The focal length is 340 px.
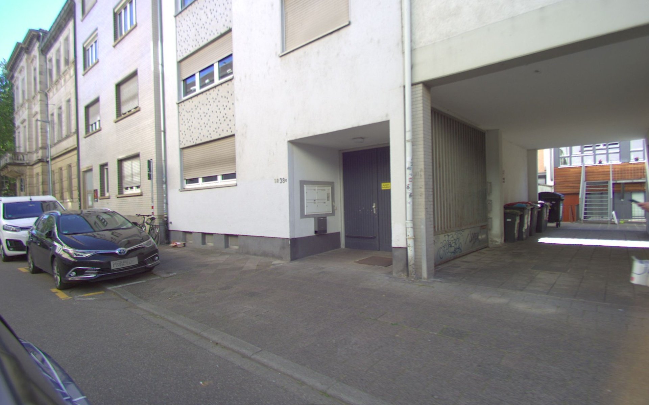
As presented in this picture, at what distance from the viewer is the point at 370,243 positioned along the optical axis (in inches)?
340

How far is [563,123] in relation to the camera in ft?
29.4

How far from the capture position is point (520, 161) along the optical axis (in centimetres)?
1273

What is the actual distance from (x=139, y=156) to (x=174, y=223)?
11.4ft

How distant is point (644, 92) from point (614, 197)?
11315mm

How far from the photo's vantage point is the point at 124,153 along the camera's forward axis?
13.6 metres

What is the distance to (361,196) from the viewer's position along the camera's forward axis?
8.69m

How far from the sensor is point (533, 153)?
13.6 metres

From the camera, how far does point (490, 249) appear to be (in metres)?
8.40

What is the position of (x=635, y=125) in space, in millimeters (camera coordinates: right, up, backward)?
(8843, 2081, -9438)

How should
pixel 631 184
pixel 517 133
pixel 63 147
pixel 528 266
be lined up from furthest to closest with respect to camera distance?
pixel 63 147, pixel 631 184, pixel 517 133, pixel 528 266

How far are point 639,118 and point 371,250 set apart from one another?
7.65 m

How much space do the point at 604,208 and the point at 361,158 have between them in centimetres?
1710

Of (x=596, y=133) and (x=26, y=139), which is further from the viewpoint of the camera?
(x=26, y=139)

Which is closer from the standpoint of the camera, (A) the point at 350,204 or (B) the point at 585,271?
(B) the point at 585,271

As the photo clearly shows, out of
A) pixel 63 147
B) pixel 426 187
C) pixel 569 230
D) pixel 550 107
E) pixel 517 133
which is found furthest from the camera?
pixel 63 147

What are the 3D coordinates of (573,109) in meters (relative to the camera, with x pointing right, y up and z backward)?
(5.68, 1.99, -7.54)

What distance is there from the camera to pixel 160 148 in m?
11.9

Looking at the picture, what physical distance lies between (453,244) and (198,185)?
25.2 ft

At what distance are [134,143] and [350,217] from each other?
30.5 feet

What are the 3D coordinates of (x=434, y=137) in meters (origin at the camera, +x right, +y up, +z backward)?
(2.01, 1.09, -5.89)

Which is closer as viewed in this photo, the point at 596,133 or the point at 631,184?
the point at 596,133

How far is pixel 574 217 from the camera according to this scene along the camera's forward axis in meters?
18.9
